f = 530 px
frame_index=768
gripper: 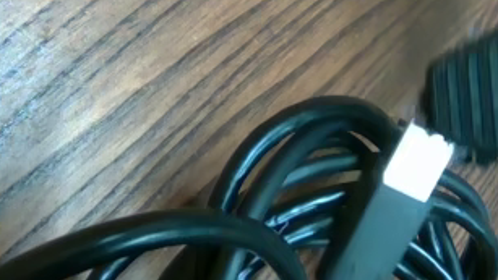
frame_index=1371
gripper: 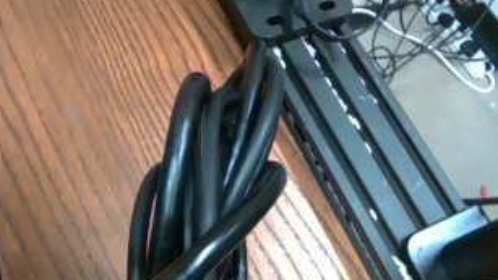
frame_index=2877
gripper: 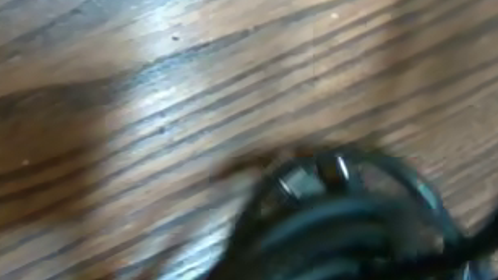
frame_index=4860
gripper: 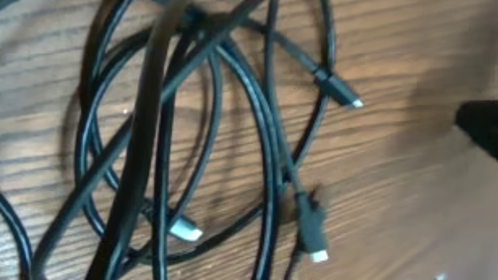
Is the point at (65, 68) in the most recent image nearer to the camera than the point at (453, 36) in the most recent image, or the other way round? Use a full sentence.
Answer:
Between the point at (65, 68) in the most recent image and the point at (453, 36) in the most recent image, the nearer to the camera turns out to be the point at (65, 68) in the most recent image.
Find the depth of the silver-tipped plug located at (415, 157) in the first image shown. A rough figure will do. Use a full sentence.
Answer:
The distance from the camera to the silver-tipped plug located at (415, 157) in the first image shown is 11 cm.
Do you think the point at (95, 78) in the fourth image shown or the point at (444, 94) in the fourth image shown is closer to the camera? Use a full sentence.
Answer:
Measured from the camera, the closer of the point at (95, 78) in the fourth image shown and the point at (444, 94) in the fourth image shown is the point at (95, 78) in the fourth image shown.
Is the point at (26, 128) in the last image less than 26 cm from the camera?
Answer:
yes
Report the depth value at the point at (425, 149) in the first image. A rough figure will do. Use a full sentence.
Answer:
Seen from the camera, the point at (425, 149) in the first image lies at a depth of 11 cm.
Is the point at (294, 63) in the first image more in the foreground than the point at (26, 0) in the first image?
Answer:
no
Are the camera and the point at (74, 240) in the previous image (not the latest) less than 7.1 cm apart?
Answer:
no
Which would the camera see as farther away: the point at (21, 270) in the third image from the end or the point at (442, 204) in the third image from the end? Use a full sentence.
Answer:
Seen from the camera, of the point at (21, 270) in the third image from the end and the point at (442, 204) in the third image from the end the further one is the point at (442, 204) in the third image from the end.
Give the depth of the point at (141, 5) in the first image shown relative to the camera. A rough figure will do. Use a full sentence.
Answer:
In camera coordinates, the point at (141, 5) in the first image shown has a depth of 14 cm.
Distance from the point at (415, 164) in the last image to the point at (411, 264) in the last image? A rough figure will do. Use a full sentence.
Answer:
Going straight from the point at (411, 264) in the last image to the point at (415, 164) in the last image covers 10 cm.
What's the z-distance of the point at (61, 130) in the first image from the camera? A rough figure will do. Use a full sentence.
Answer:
From the lens, the point at (61, 130) in the first image is about 12 cm away.
